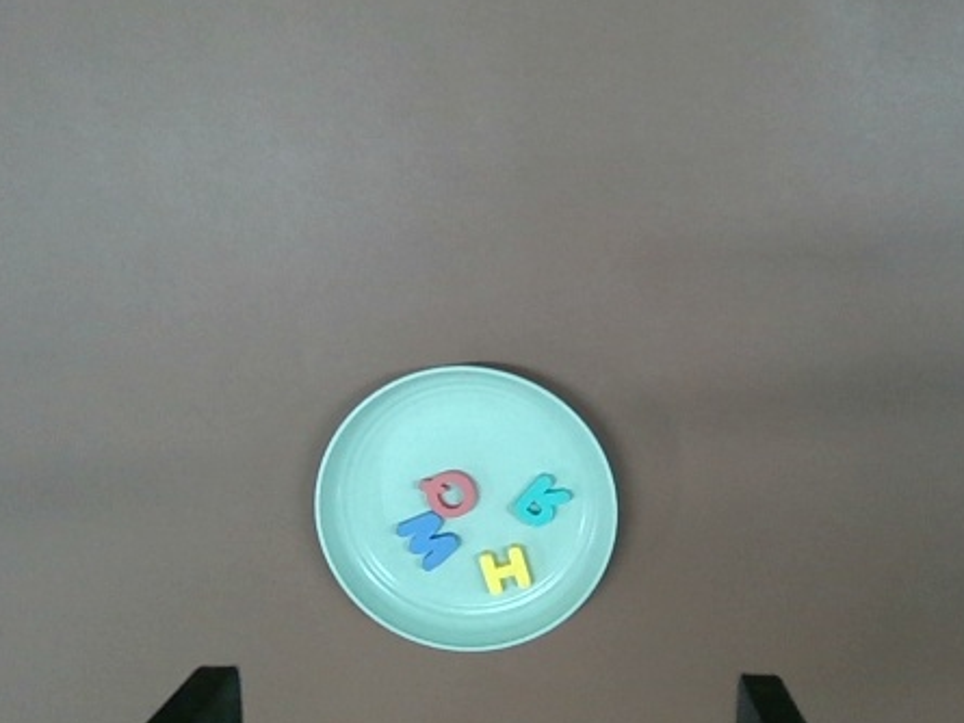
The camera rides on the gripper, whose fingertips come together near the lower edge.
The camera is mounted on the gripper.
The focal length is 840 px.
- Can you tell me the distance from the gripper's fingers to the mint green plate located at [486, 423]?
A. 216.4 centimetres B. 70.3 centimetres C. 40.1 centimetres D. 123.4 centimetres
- C
